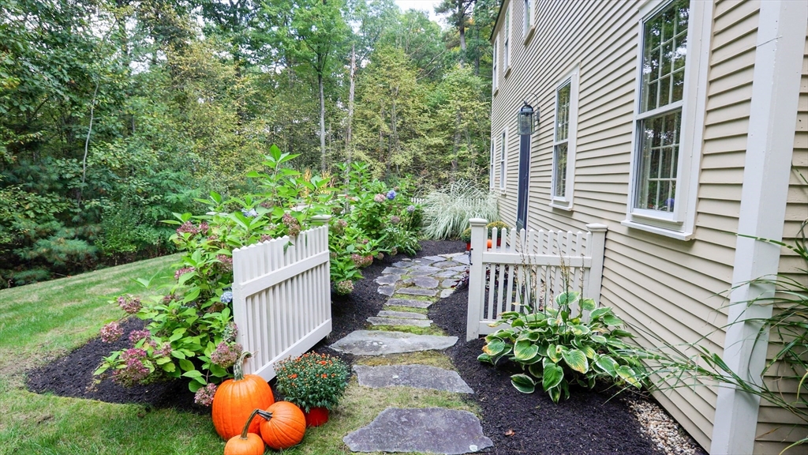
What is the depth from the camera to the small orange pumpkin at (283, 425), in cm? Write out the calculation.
Edges: (283, 401), (283, 449)
Actual size parallel to the image plane ≈ 23.1 cm
Apparent size = 449 − 401 = 48 px
Focal length ≈ 380 px
Depth = focal length × actual size ÷ apparent size = 380 × 23.1 ÷ 48 = 182.9 cm
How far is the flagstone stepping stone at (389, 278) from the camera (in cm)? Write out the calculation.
Edges: (374, 280), (400, 278)
Actual size parallel to the image plane ≈ 34.7 cm
Apparent size = √((400 − 374)² + (280 − 278)²) = 26 px
Depth = focal length × actual size ÷ apparent size = 380 × 34.7 ÷ 26 = 507.2 cm
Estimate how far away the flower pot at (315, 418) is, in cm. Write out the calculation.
Edges: (305, 417), (329, 417)
Actual size parallel to the image plane ≈ 12.9 cm
Apparent size = 329 − 305 = 24 px
Depth = focal length × actual size ÷ apparent size = 380 × 12.9 ÷ 24 = 204.2 cm
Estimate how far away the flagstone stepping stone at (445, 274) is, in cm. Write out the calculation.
Edges: (435, 276), (458, 272)
Actual size parallel to the image plane ≈ 32.8 cm
Apparent size = √((458 − 435)² + (276 − 272)²) = 23 px
Depth = focal length × actual size ÷ apparent size = 380 × 32.8 ÷ 23 = 541.9 cm
